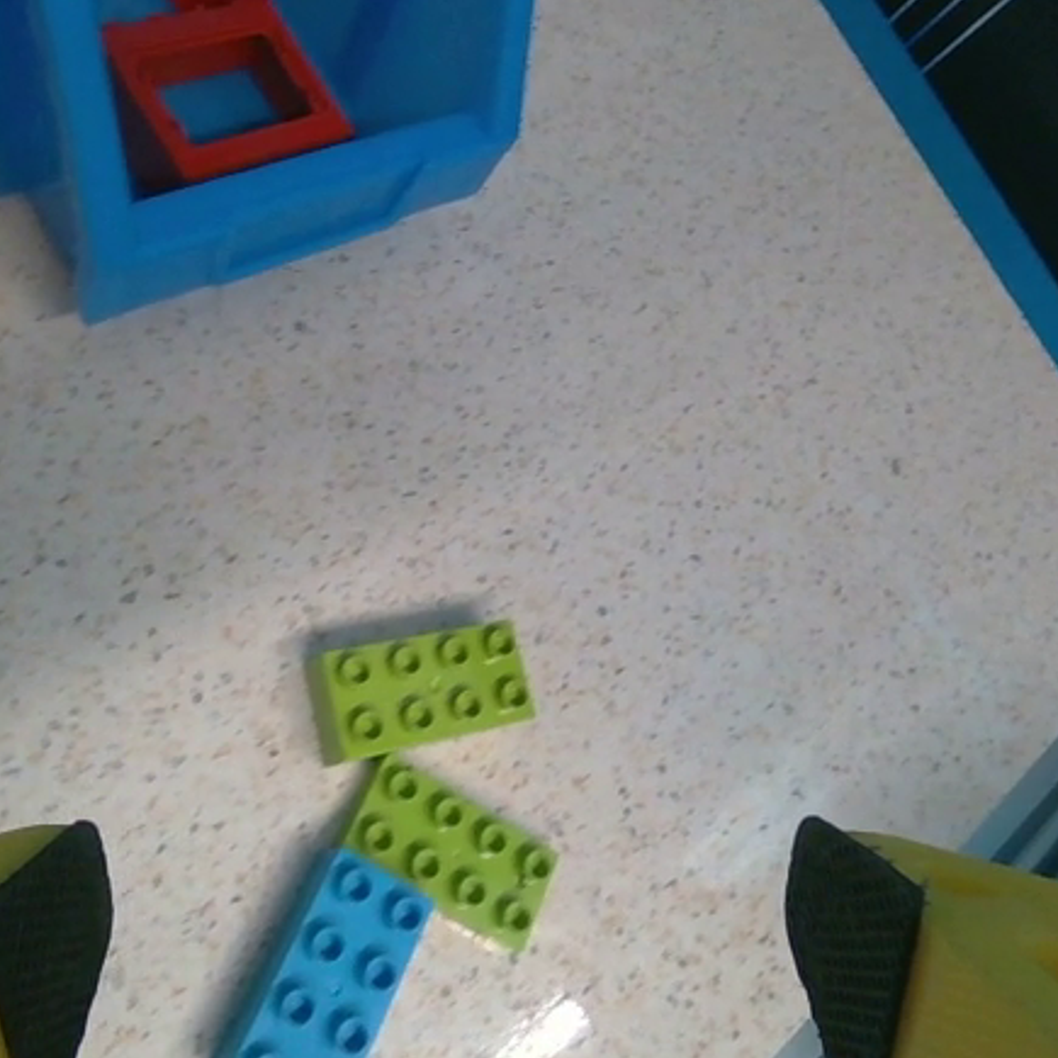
Tap the red lego at column 159, row 52 on its side nearest the green brick at column 407, row 691. Does it scoot left or right as the camera sees it? -> left
To centre the blue lego at column 295, row 1049 by extending the frame, which side should I extend, right or left? -> left
If a scanner read the photo column by column starting from the right, which would it reach first: the green brick at column 407, row 691 or the red lego at column 159, row 52? -> the green brick
If one sentence says the blue lego at column 295, row 1049 is not left of centre and another says the blue lego at column 295, row 1049 is not right of centre, which sentence is correct, the first or the second? -> the second
